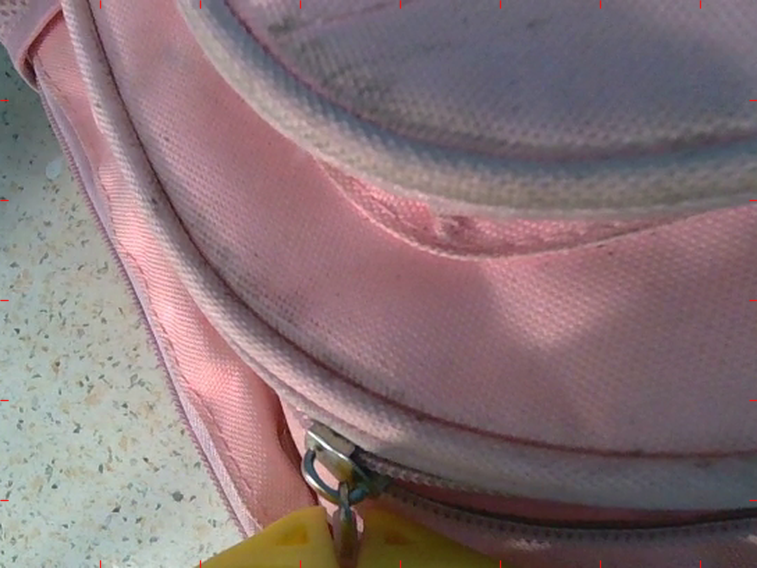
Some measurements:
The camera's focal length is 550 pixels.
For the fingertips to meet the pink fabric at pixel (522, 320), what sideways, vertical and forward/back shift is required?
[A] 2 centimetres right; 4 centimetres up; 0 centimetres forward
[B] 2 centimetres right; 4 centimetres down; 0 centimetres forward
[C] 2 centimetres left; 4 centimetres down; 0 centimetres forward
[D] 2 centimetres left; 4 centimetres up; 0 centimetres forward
[A] 2 centimetres right; 4 centimetres up; 0 centimetres forward
